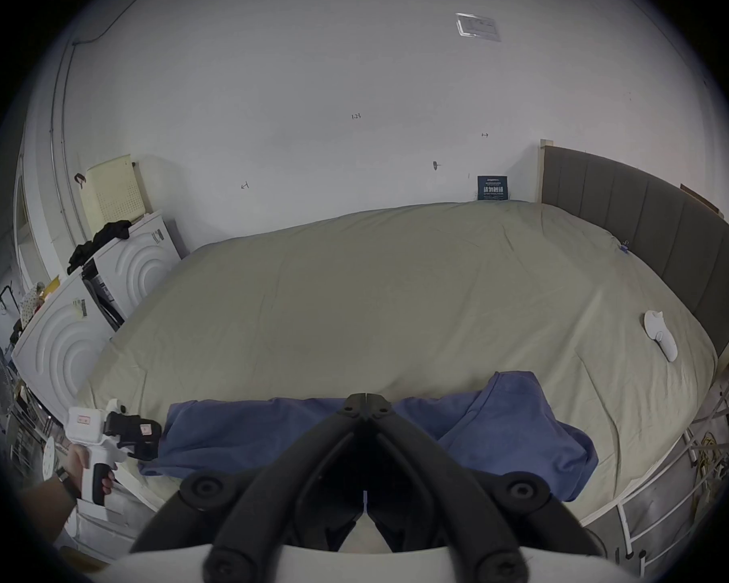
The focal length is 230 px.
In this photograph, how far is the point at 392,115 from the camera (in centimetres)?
83.9

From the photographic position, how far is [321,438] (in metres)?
0.068

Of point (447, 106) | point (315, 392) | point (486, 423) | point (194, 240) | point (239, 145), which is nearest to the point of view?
point (486, 423)

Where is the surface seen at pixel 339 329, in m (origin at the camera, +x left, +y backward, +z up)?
(0.046, -0.419, -0.070)

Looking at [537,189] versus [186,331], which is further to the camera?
[537,189]

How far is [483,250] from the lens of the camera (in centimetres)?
56.5

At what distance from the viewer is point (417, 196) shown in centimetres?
105.6

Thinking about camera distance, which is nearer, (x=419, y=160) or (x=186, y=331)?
(x=186, y=331)

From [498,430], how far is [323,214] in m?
1.150

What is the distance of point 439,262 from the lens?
547 millimetres

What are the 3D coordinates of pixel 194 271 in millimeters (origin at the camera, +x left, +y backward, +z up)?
(774, -858, 98)

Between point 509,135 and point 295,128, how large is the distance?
1050 millimetres

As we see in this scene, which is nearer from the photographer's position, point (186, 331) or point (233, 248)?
point (186, 331)

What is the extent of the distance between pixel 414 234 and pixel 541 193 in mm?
839

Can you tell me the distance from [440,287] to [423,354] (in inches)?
6.96

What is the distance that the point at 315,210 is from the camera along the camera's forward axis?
3.660 ft

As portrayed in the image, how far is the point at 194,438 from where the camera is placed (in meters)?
0.207

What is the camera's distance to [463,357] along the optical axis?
322 millimetres

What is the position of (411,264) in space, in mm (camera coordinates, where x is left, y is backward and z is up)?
(-117, -564, 69)

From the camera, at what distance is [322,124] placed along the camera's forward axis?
0.871 metres

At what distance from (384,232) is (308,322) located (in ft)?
1.488

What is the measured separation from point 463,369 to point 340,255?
19.00 inches

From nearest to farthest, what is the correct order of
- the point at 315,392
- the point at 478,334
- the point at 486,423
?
1. the point at 486,423
2. the point at 315,392
3. the point at 478,334
